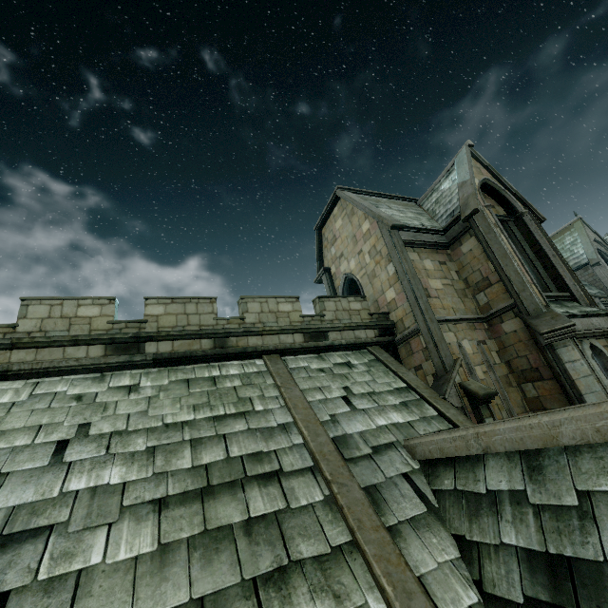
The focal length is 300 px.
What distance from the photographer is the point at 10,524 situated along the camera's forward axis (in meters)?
4.61

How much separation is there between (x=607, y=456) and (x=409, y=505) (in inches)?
129

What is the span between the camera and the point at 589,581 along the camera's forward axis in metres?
3.50

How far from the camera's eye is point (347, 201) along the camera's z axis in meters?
15.7

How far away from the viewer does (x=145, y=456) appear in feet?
19.8

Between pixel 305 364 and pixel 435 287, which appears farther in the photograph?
pixel 435 287

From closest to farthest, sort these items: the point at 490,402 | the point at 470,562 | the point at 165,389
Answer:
the point at 470,562 → the point at 165,389 → the point at 490,402

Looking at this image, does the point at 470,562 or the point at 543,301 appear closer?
the point at 470,562

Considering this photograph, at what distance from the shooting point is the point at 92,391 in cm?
754

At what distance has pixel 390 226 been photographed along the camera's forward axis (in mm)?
11938

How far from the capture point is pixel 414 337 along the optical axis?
11.4 metres

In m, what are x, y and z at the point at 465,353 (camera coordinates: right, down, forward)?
(5.63, 1.74, 10.62)

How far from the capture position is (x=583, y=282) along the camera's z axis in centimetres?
2827

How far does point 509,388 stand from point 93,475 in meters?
12.1

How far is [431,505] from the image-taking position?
584 centimetres

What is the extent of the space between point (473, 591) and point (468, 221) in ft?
38.0

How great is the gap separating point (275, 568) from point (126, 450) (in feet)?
11.9

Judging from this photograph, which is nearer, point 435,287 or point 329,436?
point 329,436

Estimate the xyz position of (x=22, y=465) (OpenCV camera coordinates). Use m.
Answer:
(-5.10, 2.93, 5.50)

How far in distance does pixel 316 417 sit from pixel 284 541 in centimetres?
293

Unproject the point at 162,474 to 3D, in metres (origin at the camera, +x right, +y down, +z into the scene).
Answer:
(-2.66, 3.21, 5.73)

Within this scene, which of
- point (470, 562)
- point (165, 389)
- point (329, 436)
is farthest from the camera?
point (165, 389)

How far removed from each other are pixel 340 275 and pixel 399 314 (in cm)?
499
